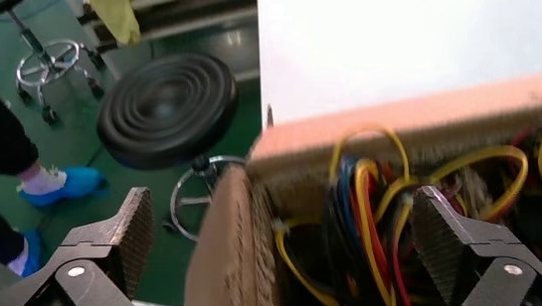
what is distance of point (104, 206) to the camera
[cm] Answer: 152 cm, roughly.
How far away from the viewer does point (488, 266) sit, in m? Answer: About 0.11 m.
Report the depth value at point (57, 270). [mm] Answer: Maybe 102 mm.
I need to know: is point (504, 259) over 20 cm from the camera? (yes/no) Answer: No.
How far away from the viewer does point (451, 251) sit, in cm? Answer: Depth: 12 cm.
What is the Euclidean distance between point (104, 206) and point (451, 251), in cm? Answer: I'd say 155 cm.
